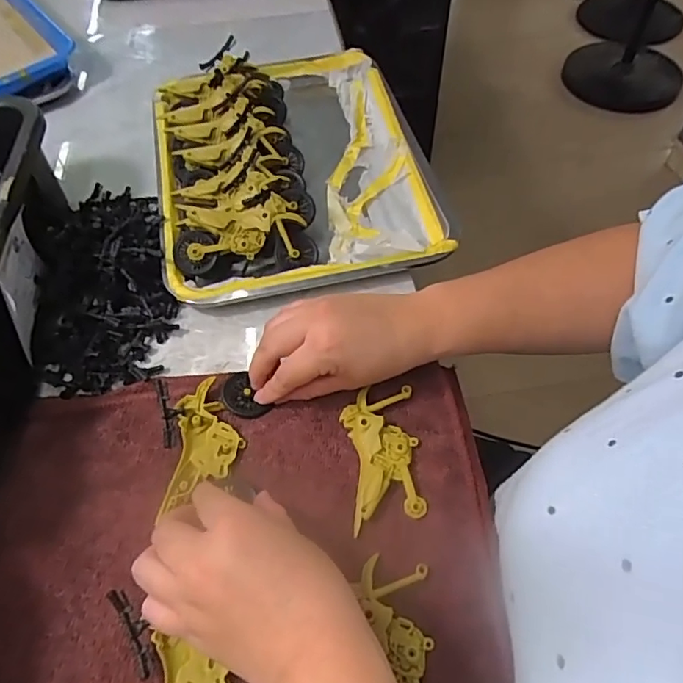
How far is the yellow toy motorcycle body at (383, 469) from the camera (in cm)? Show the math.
Opposite edges: (403, 386), (418, 520)
Physical size: about 9.2 cm
Size in pixels = sqrt((418 - 403)^2 + (520 - 386)^2) = 135 px
Focal length: about 530 px
Distance from the camera = focal length * physical size / size in pixels = 530 * 9.2 / 135 = 36.1 cm
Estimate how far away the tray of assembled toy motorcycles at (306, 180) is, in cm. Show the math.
Opposite edges: (163, 242), (457, 242)
Physical size: about 29.2 cm
Size in pixels = 457 - 163 = 294 px
Distance from the camera = focal length * physical size / size in pixels = 530 * 29.2 / 294 = 52.6 cm
